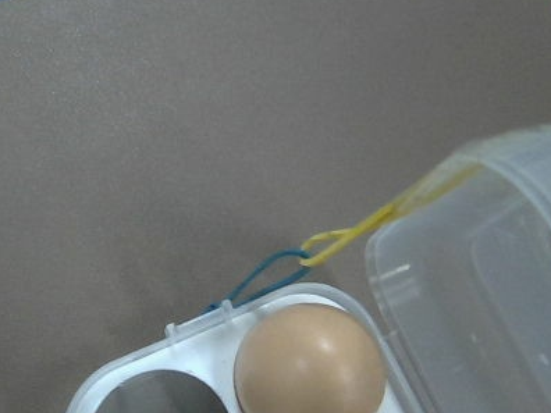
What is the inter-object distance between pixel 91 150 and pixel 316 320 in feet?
0.371

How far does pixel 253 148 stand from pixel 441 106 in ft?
0.292

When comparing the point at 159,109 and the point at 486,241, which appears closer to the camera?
the point at 486,241

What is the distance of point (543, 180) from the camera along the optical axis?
122mm

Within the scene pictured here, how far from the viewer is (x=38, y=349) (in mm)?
210

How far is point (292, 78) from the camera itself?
276 mm

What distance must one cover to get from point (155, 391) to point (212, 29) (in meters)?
0.150

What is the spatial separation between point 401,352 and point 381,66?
0.129 metres

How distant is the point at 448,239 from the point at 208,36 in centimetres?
13.7

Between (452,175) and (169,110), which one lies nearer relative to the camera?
(452,175)

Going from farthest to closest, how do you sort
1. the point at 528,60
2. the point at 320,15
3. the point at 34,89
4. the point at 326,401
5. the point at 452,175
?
1. the point at 528,60
2. the point at 320,15
3. the point at 34,89
4. the point at 326,401
5. the point at 452,175

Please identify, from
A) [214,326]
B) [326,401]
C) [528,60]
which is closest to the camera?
[326,401]

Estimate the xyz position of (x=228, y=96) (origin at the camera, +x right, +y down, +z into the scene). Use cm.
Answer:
(-1.9, -4.5, 26.5)

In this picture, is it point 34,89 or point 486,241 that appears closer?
point 486,241

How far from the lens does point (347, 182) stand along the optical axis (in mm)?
264

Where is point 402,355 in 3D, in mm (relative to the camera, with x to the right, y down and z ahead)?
(45, 52, 228)

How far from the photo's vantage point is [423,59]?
29.8cm

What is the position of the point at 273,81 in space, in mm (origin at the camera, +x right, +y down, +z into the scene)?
(-1, -52, 273)

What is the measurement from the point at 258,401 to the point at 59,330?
0.253 ft

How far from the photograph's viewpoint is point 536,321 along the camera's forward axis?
0.633 feet

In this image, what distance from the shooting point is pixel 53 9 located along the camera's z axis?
25.9cm

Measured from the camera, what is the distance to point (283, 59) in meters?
0.279

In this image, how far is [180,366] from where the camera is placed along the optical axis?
0.626 feet
